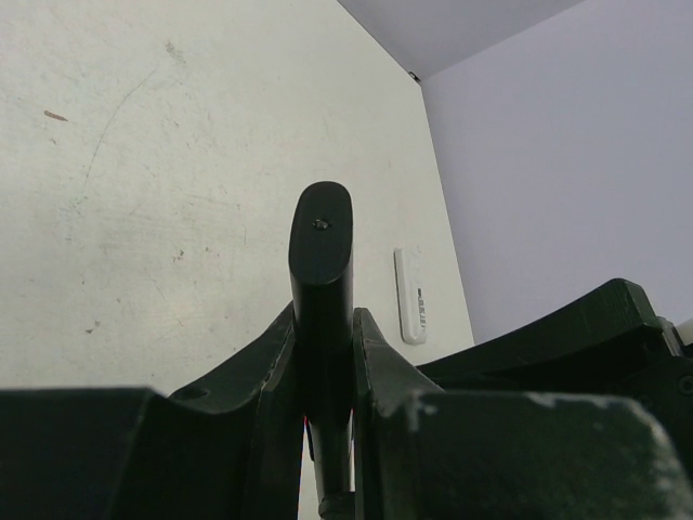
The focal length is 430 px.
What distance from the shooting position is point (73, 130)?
263 millimetres

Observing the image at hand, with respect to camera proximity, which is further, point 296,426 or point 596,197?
point 596,197

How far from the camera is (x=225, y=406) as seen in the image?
2.44 inches

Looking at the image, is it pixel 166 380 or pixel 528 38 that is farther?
pixel 528 38

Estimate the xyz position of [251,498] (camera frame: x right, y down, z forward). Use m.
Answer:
(-0.015, 0.037, 0.067)

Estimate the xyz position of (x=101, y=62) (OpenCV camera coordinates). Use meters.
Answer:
(-0.167, -0.139, 0.290)

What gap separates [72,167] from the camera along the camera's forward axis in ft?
0.844

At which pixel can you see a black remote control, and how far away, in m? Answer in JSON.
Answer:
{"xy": [322, 244], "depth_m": 0.092}

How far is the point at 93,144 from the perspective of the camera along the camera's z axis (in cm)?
27.2

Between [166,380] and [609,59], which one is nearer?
[166,380]

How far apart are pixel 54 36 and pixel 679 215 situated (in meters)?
0.828

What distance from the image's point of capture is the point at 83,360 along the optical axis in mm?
238

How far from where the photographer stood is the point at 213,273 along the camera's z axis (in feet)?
1.081

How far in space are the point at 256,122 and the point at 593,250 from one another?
0.621 metres

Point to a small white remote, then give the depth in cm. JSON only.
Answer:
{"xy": [409, 295], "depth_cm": 58.2}

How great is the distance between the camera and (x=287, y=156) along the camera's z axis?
446mm

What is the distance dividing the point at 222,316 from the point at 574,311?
248mm

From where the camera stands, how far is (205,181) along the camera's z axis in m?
0.344

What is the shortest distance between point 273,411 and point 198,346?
25.0cm
